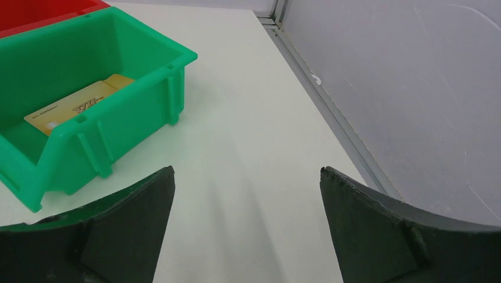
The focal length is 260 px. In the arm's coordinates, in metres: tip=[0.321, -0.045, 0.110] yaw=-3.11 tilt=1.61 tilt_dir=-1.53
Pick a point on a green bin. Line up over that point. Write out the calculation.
Green bin: pixel (58, 57)
Spot straight below the gripper: (225, 236)
Offset right in the image ≈ -0.180 m
Offset up in the image ≈ 0.137 m
Image right, in the arm's axes = (cos(yaw), sin(yaw)) = (cos(-3.11), sin(-3.11)) = (-1.000, -0.032)
Image up, in the arm's axes = (-sin(yaw), cos(yaw)) = (0.032, -1.000)
Move = offset right · image right + offset up · image up = -0.180 · (-1.000, -0.032) + 0.137 · (0.032, -1.000) = (0.184, -0.131) m
New position = tip + move = (0.321, -0.045) + (0.184, -0.131) = (0.505, -0.176) m
Distance to move = √(0.184² + (-0.131)²) = 0.226 m
Lined up before the move (within 0.02 m)? 0.226 ≥ 0.02, so no
